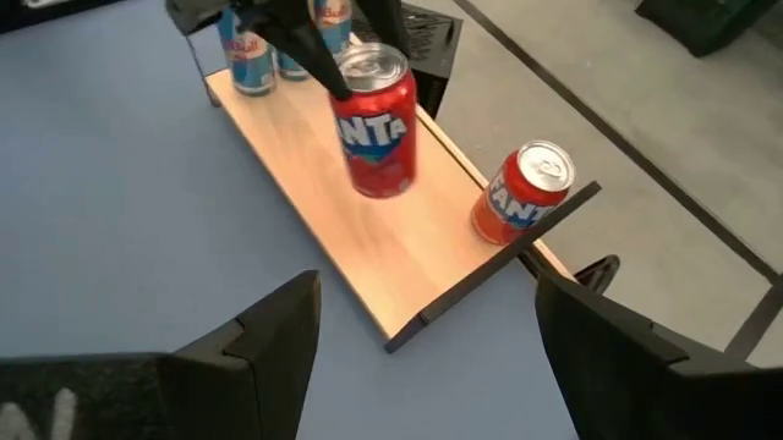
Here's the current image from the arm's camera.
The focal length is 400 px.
### Operator question: is the red can at pixel <376, 115> on the right of the gripper? True or false?
False

### How far past the fingertips, in the pointing direction, is the red can at pixel <376, 115>? Measure in centimetres. Number only.
18.8

